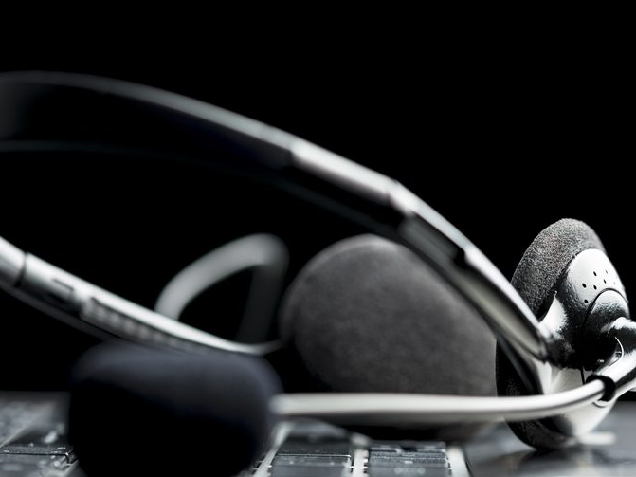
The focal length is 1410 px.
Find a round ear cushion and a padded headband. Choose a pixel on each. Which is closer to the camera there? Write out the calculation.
Round ear cushion: pixel (538, 301), depth ~ 34.0 cm
Padded headband: pixel (174, 138), depth ~ 27.3 cm
Depths: 27.3 < 34.0
Answer: padded headband
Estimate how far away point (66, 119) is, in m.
0.272
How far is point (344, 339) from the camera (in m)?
0.374
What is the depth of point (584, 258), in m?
0.345
